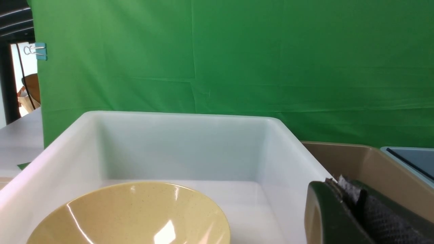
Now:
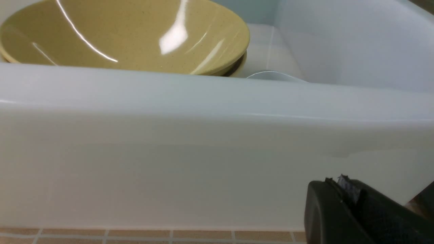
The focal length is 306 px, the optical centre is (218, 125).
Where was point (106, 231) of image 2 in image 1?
out of view
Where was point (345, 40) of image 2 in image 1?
hidden
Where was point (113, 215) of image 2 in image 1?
out of view
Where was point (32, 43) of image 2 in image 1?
out of view
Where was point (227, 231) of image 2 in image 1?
out of view
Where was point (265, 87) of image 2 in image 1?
out of view
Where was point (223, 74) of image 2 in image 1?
out of view
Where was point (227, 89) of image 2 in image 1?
out of view
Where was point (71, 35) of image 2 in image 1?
[78, 235]
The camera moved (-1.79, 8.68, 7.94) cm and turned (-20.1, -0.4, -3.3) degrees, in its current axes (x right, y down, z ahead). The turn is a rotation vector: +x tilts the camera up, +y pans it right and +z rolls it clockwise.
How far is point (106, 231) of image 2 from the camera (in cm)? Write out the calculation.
Match in image 1: out of view, so can't triangulate
Depth ≈ 22.7 cm
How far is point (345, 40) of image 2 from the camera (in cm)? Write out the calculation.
Match in image 1: hidden, so can't triangulate
Depth ≈ 36.4 cm
